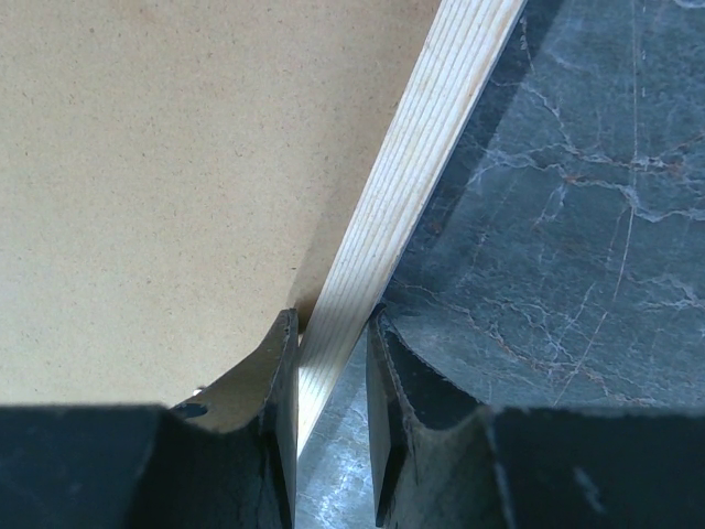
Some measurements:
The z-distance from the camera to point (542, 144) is 12.1 centimeters.
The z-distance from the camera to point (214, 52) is 12.8 centimeters.
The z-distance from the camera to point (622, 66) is 11.0 centimeters.
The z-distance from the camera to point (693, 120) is 11.0 centimeters.
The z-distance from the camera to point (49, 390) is 20.9 centimeters.
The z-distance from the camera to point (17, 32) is 14.3 centimeters.
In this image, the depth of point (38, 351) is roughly 20.0 centimeters.
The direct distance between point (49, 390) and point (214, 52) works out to 17.1 centimeters.
